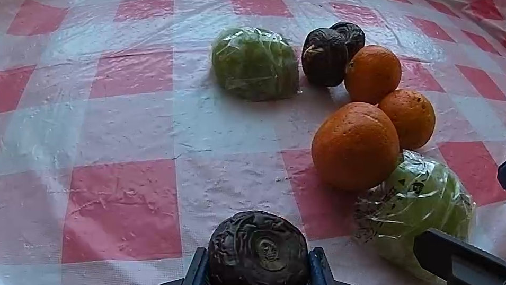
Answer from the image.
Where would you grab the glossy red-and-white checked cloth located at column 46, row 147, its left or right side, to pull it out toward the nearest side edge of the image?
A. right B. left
B. left
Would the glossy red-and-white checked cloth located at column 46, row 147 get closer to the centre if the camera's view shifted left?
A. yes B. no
A. yes
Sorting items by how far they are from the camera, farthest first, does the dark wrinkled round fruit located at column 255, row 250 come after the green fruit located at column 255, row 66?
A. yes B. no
A. yes
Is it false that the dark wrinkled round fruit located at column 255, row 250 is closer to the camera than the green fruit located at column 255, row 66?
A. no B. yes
A. no
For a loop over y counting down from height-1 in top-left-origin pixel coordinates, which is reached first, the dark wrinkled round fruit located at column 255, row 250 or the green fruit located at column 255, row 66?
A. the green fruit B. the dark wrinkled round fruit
B. the dark wrinkled round fruit
